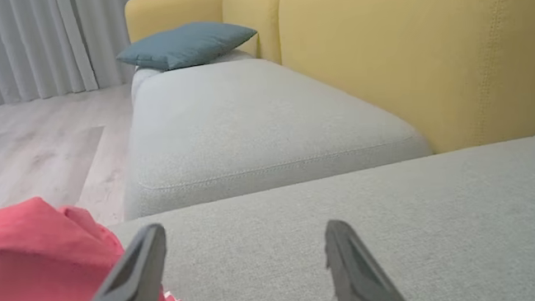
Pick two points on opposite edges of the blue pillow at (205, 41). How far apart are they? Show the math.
True size: about 64.2 cm
Edge pixels: (117, 59), (255, 31)
Apparent size = sqrt((255 - 117)^2 + (59 - 31)^2) = 141 px
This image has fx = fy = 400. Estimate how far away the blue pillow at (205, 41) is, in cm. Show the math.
Distance = focal length * true size / apparent size = 400 * 64.2 / 141 = 182.1 cm
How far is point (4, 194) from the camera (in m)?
1.595
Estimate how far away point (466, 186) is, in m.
0.428
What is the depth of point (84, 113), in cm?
275.5
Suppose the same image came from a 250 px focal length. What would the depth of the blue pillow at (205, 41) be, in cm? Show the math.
Distance = focal length * true size / apparent size = 250 * 64.2 / 141 = 113.8 cm
